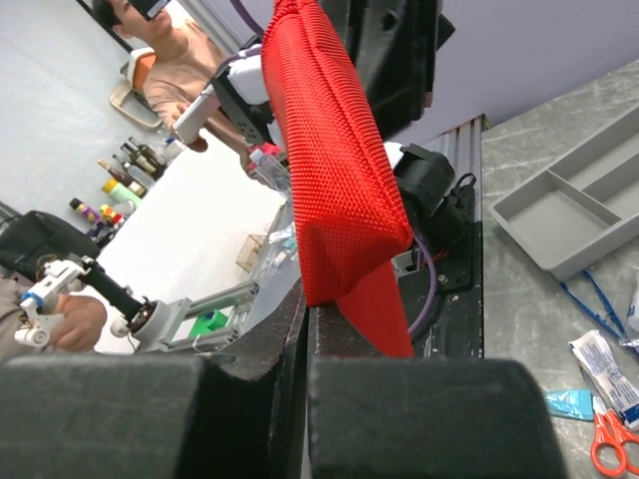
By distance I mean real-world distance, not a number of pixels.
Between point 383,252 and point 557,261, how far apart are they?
1.217 ft

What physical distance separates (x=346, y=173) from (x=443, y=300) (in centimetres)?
44.0

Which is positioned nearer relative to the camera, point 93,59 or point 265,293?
point 265,293

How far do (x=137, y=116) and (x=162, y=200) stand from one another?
0.71m

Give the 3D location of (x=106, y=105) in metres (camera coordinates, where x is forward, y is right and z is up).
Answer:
(2.464, -1.398, 0.838)

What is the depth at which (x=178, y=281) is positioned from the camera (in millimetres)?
2192

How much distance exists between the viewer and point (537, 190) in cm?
50.7

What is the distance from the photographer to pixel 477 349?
432 mm

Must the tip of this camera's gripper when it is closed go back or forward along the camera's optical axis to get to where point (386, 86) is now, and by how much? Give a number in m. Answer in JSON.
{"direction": "forward", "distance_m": 0.078}

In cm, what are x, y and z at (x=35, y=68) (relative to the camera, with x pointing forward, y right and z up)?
(223.2, -167.5, 97.2)

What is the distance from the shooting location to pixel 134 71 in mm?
2524

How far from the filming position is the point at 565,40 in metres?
0.60

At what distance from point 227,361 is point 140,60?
9.556 feet

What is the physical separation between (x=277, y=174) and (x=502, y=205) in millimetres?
638

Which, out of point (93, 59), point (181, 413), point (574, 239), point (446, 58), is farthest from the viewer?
point (93, 59)

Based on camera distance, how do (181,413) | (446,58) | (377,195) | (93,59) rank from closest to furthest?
(181,413)
(377,195)
(446,58)
(93,59)

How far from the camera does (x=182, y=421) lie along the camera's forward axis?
0.100 feet

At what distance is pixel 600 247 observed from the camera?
1.292 feet

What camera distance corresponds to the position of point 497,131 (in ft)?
2.22

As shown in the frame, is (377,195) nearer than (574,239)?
Yes

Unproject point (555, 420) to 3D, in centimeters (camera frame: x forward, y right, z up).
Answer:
(34.0, 20.0, -16.1)

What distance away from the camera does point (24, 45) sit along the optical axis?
2.23m

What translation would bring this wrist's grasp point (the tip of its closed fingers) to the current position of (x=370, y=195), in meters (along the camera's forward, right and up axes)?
(-0.048, 0.017, 0.029)

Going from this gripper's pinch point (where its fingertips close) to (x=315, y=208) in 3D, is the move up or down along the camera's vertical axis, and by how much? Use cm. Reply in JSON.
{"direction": "up", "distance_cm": 2.6}

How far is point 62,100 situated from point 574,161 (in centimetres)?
269.0

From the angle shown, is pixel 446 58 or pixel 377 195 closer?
pixel 377 195

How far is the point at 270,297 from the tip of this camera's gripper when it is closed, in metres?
0.67
